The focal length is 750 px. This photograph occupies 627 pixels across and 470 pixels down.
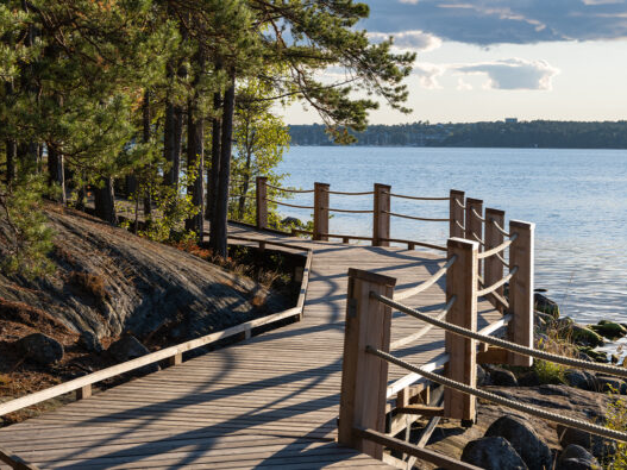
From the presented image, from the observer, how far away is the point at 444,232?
149 feet

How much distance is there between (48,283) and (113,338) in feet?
3.97

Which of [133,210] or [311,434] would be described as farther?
[133,210]

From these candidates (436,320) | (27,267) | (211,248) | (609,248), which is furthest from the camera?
(609,248)

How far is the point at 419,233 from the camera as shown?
45.4 meters

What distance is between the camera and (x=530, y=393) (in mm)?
11449

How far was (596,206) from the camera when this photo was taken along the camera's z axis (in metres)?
63.7

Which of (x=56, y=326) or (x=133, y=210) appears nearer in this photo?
(x=56, y=326)

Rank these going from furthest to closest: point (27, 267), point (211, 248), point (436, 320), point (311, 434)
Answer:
point (211, 248), point (27, 267), point (311, 434), point (436, 320)

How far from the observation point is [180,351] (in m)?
8.09

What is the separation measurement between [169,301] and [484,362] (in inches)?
205

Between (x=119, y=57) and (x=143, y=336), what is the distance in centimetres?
393

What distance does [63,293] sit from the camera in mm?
10349

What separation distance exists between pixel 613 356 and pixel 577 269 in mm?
18149

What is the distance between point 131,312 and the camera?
10976mm

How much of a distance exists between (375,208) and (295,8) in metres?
4.93

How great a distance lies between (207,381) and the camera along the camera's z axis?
759 cm

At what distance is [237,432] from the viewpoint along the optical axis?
5.94 meters

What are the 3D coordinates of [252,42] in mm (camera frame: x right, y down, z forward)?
(-1041, -3304, 12793)

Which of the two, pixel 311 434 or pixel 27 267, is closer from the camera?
pixel 311 434

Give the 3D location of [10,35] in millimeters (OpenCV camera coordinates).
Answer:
(-4231, -2787, 10333)

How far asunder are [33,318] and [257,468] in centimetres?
538

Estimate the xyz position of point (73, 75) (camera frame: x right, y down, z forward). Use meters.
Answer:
(-2.91, -1.93, 8.99)
